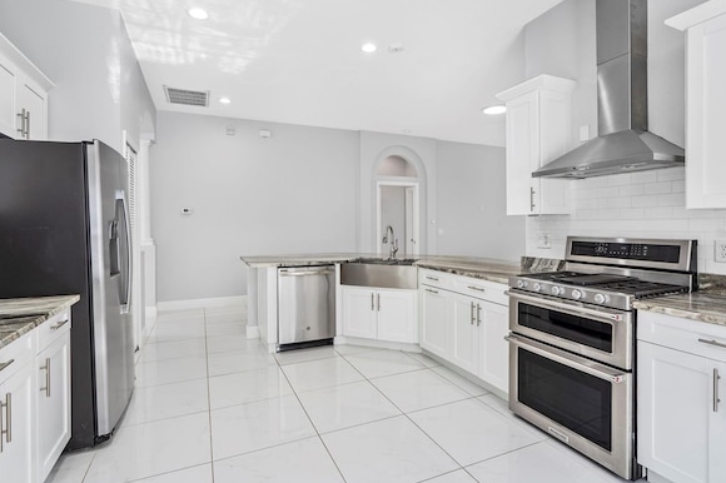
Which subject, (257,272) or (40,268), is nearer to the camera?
(40,268)

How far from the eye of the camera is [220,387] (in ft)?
10.4

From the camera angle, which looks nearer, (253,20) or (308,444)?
(308,444)

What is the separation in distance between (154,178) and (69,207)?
3.97 metres

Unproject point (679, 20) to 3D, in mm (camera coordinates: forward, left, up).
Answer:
(2000, -1561, 1092)

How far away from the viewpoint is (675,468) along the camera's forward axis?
73.2 inches

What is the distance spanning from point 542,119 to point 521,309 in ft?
4.42

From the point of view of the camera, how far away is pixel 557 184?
9.59 feet

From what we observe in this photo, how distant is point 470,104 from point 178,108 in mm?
4071

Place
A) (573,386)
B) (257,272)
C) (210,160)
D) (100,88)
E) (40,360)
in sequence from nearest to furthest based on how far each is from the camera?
(40,360), (573,386), (100,88), (257,272), (210,160)

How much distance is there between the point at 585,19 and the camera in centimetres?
282

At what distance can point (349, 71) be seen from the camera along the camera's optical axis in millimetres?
4327

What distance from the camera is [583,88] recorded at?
285cm

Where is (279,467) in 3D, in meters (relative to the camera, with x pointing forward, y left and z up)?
(2.15, 0.43, -1.18)

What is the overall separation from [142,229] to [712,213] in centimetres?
568

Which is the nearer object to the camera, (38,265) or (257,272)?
(38,265)

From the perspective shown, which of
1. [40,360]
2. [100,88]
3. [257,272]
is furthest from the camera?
[257,272]

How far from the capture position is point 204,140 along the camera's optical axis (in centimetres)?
607

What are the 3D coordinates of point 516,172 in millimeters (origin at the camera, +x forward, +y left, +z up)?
(3053, -1149, 522)

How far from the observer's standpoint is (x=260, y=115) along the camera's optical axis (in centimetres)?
611

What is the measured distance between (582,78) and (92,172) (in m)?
3.19

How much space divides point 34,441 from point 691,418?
2.84m

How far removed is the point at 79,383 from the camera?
7.38 feet
